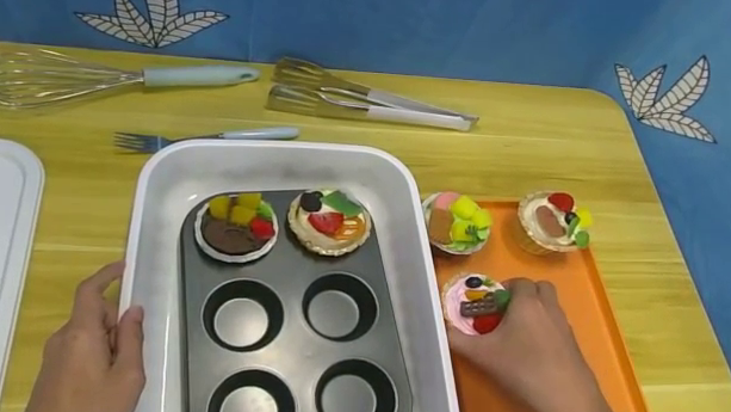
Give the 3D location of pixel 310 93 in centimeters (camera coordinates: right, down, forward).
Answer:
(-6.3, -14.0, 63.7)

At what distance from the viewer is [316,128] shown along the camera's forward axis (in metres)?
0.638

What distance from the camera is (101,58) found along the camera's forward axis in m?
0.606

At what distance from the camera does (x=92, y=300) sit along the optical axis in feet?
1.306

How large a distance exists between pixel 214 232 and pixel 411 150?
27.0cm

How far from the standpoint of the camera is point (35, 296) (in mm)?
480

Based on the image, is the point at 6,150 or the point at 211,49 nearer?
the point at 6,150

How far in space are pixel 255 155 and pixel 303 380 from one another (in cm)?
23.3

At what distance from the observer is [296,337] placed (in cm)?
50.0

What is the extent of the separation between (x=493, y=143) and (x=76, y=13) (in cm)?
48.6

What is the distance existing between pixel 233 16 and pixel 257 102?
105 millimetres

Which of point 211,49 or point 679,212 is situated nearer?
point 211,49

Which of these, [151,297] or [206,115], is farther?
[206,115]

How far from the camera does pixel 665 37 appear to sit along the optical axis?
26.21 inches

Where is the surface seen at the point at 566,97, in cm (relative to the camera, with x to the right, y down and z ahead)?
(25.9, -15.7, 76.0)

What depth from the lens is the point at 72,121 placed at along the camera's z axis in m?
0.571

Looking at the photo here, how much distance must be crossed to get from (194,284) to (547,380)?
0.290 m

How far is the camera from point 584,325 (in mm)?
599

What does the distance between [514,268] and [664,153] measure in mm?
293

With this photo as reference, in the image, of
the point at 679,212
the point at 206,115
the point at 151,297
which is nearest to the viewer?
the point at 151,297

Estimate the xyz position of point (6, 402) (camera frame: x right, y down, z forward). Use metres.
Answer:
(-0.274, 0.166, 0.437)

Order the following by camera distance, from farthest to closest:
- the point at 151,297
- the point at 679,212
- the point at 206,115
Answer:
the point at 679,212 > the point at 206,115 > the point at 151,297

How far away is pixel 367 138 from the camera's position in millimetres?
649
